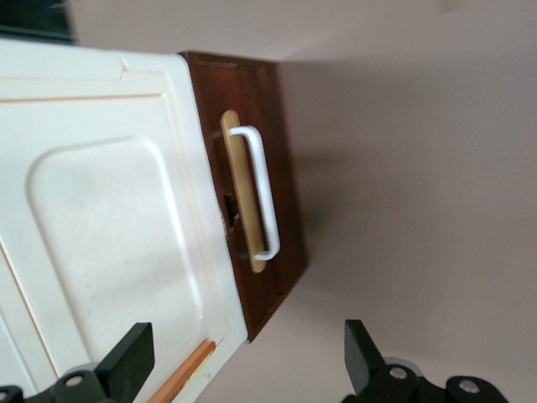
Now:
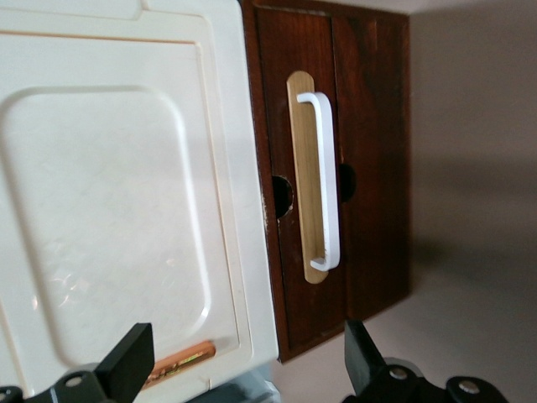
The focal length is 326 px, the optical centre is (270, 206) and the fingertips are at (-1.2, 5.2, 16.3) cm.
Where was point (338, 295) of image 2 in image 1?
[273, 277]
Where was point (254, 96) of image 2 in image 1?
[205, 133]
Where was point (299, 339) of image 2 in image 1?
[257, 319]
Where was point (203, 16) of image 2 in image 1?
[165, 72]
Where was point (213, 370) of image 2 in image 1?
[211, 364]
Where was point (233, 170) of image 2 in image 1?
[200, 194]
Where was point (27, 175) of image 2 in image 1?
[56, 228]
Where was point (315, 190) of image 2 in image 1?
[252, 199]
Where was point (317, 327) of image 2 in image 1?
[265, 306]
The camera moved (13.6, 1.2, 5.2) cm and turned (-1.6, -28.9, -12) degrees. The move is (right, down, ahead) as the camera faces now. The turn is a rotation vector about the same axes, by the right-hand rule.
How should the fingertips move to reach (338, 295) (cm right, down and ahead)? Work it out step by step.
Same point in image 1: (273, 277)
Lens distortion: small
Corrected for the turn = (273, 277) rotated by (1.6, 28.9, 12) degrees = (435, 294)
Shift in x = 435 - 338 = 97 px
Pixels from centre = 435 - 270 = 165 px
Depth = (focal length * move right - pixels from centre * move ahead) / shift = (326 * 13.6 - 165 * 5.2) / 97 = (4433.6 - 858) / 97 = 3575.6 / 97 = 36.9 cm
Right of the camera ~ 7.7 cm
Down from the camera ~ 10.2 cm
From the fingertips = (right, down, depth) - fingertips = (7.7, 10.2, 36.9) - (-1.2, 5.2, 16.3) = (8.9, 5.0, 20.6) cm
Between the fingers? no
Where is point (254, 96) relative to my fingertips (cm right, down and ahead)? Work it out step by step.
Same point in image 1: (205, 133)
Lens distortion: small
Corrected for the turn = (205, 133) rotated by (1.6, 28.9, 12) degrees = (391, 126)
Shift in x = 391 - 254 = 137 px
Pixels from centre = 391 - 270 = 121 px
Depth = (focal length * move right - pixels from centre * move ahead) / shift = (326 * 13.6 - 121 * 5.2) / 137 = (4433.6 - 629.2) / 137 = 3804.4 / 137 = 27.8 cm
Right of the camera = (x - centre x) * depth / focal length = (254 - 270) * 27.8 / 326 = -1.4 cm
Down from the camera = (y - centre y) * depth / focal length = (96 - 206) * 27.8 / 326 = -9.4 cm
From the fingertips = (right, down, depth) - fingertips = (-1.4, -9.4, 27.8) - (-1.2, 5.2, 16.3) = (-0.2, -14.6, 11.5) cm
Between the fingers? no
